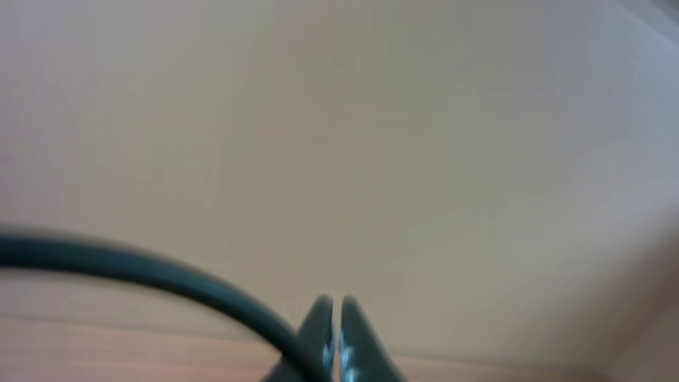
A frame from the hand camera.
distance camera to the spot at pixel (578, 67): 50 centimetres
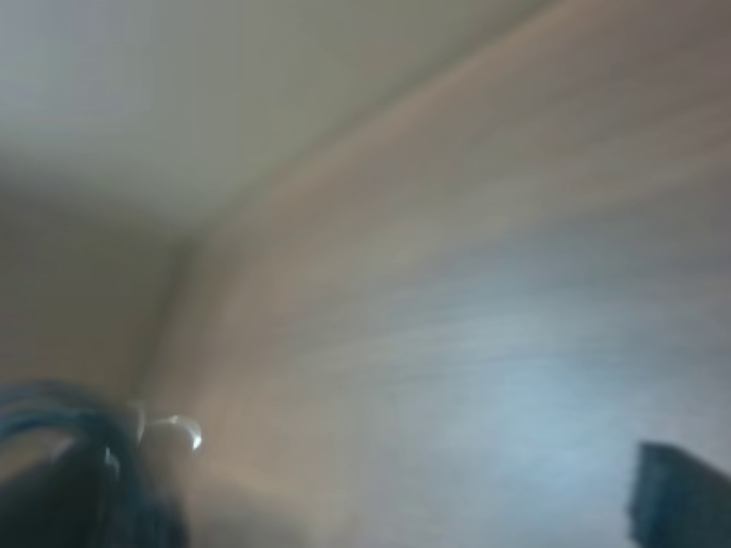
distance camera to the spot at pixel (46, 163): 75 centimetres
